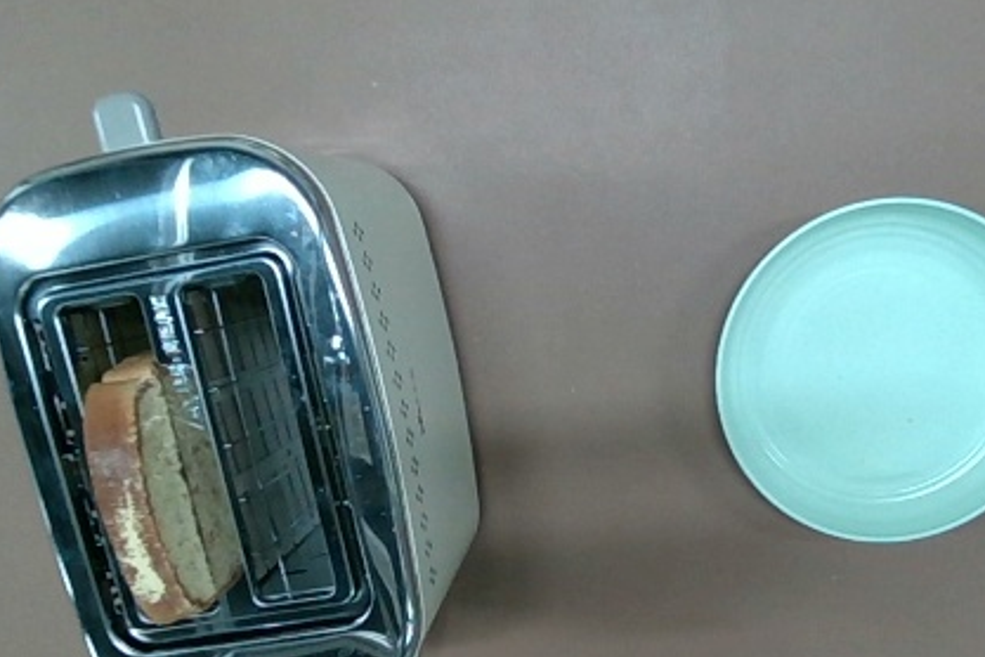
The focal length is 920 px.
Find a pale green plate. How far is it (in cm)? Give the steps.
Location: (894, 350)
Endpoints: (891, 199), (891, 540)
Size in pixels = 540 - 199 = 341 px
Physical size ≈ 19.8 cm
Distance from the camera = focal length * physical size / size in pixels = 920 * 19.8 / 341 = 53.4 cm
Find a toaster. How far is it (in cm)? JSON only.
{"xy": [268, 272], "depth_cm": 36.0}
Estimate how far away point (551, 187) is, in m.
0.525
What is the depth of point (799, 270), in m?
0.523
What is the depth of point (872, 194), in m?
0.521
